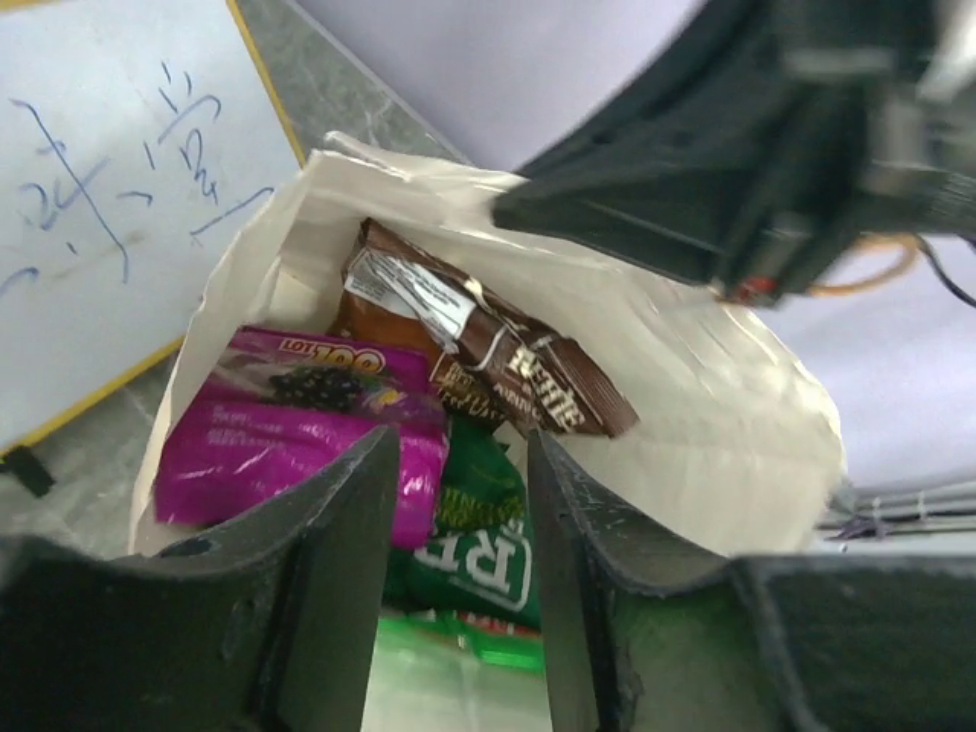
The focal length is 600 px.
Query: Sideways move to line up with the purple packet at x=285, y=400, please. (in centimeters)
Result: Roughly 10.6 centimeters to the left for the purple packet at x=285, y=400.
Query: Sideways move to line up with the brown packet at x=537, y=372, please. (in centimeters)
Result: Roughly 2.3 centimeters to the right for the brown packet at x=537, y=372.
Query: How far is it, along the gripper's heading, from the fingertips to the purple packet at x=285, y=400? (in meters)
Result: Still 0.104 meters.
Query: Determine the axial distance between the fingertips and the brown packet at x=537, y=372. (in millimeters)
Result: 113 millimeters or so.
